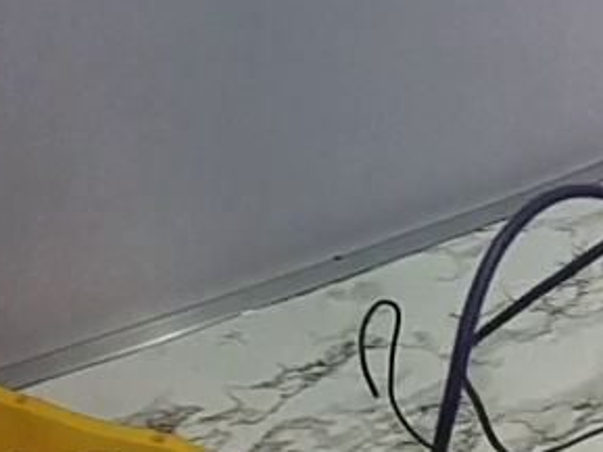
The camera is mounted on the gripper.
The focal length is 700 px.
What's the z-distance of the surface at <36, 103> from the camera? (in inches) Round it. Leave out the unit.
15
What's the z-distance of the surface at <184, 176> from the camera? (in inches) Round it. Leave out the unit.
18
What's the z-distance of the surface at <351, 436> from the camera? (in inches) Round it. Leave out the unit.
18
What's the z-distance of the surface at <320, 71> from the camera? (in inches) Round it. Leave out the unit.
18
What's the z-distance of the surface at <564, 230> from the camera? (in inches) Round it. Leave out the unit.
24
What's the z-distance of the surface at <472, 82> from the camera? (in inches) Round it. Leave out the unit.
21
